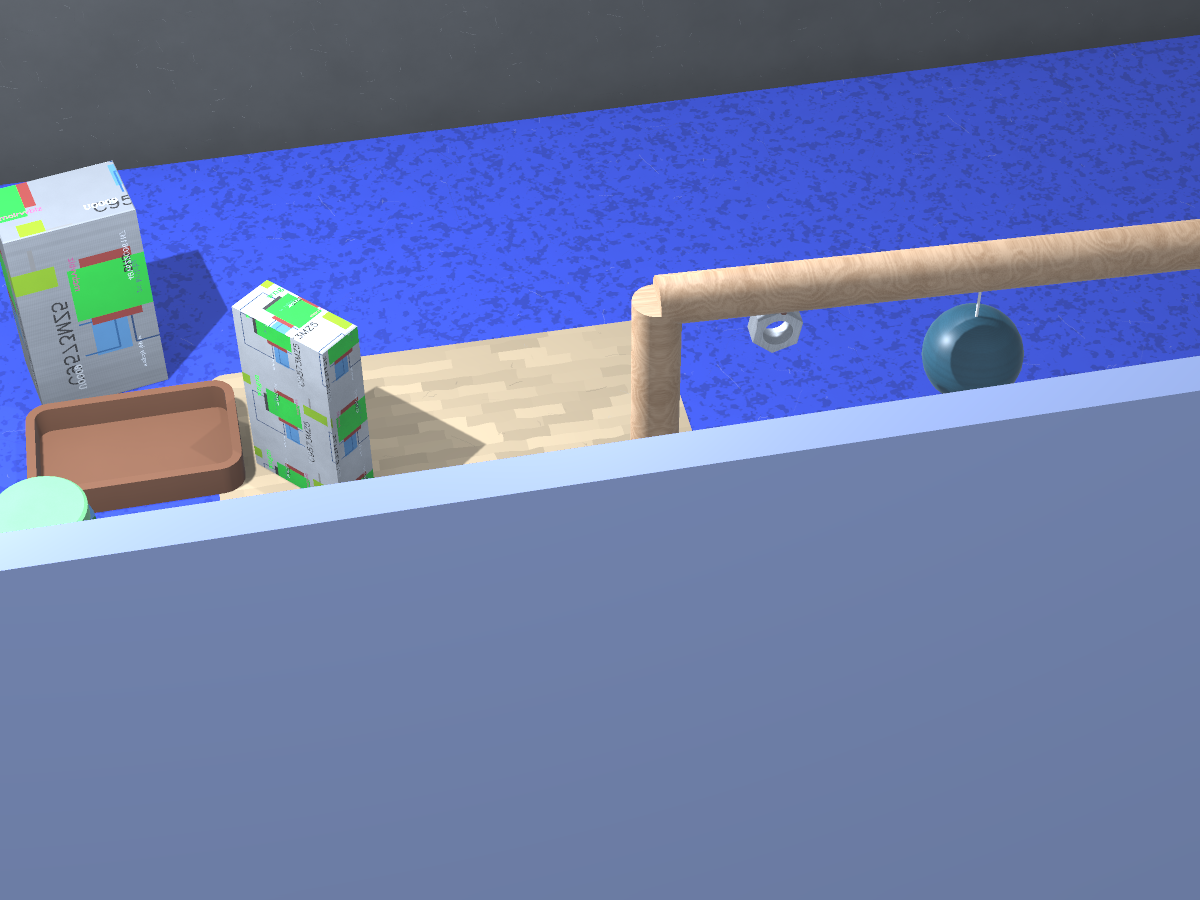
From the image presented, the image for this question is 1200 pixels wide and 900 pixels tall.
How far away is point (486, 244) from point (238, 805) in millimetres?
970

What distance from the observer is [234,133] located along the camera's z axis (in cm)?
194.1

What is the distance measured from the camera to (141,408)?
1.681 meters

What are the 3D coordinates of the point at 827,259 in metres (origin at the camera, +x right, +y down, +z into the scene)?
(0.122, -0.102, 1.158)

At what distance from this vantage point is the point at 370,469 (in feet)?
5.331

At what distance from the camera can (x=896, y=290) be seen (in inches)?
45.58

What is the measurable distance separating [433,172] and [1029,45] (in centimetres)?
58.9

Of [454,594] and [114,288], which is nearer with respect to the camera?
[454,594]

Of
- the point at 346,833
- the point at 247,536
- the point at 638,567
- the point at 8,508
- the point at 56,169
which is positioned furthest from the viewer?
the point at 56,169

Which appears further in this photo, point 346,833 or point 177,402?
point 177,402

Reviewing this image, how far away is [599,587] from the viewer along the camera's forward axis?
887 mm

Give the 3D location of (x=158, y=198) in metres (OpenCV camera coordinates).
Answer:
(-0.387, -0.220, 1.895)

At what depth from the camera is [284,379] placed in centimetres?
155.8

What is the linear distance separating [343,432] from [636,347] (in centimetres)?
45.7

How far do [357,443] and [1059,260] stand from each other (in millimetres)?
613

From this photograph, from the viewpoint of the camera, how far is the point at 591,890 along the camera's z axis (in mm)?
1035

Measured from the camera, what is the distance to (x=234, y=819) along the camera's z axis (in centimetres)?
94.2
